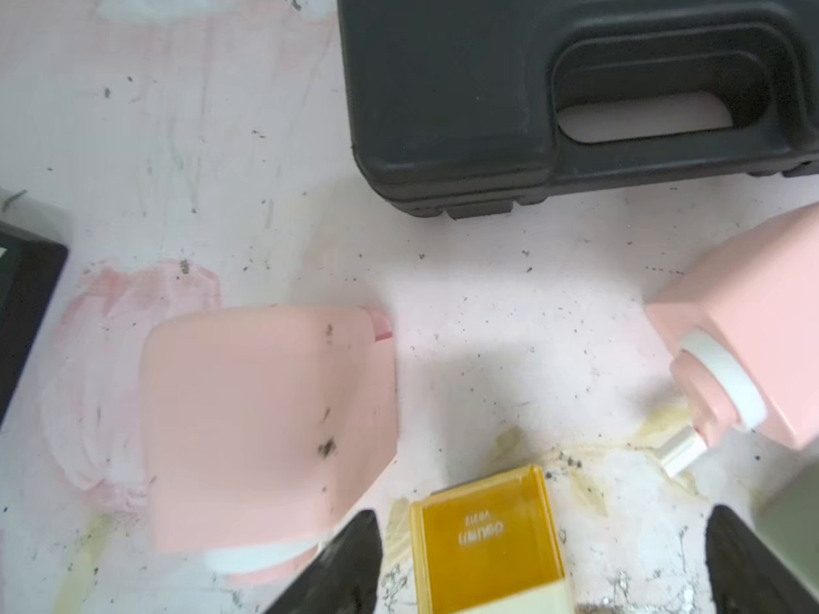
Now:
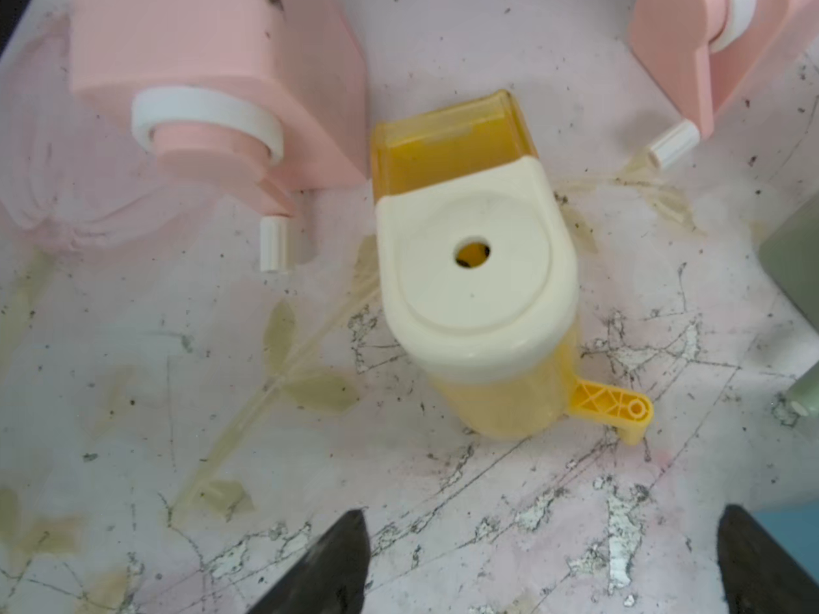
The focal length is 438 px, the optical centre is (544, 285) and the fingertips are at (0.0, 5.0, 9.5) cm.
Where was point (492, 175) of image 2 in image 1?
[523, 602]
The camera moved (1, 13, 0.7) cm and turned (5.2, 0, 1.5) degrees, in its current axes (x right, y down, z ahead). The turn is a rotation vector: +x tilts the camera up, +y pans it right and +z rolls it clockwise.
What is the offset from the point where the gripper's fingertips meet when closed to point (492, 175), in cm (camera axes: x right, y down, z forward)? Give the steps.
Match in image 1: (523, 602)
Lens distortion: small
Without the rotation = (523, 602) rotated by (-5.2, 0, -1.5) degrees = (531, 668)
Disparity in y = 668 - 175 = 493 px
Pixels from centre = 668 - 285 = 383 px
Depth = (focal length * move down - pixels from centre * move ahead) / disparity = (438 * 13 - 383 * 0.7) / 493 = (5694 - 268.1) / 493 = 5425.9 / 493 = 11.0 cm
Right of the camera ~ -1.3 cm
Down from the camera ~ -2.6 cm
From the fingertips = (right, down, depth) - fingertips = (-1.3, -2.6, 11.0) - (0.0, 5.0, 9.5) = (-1.3, -7.6, 1.5) cm
Between the fingers? no
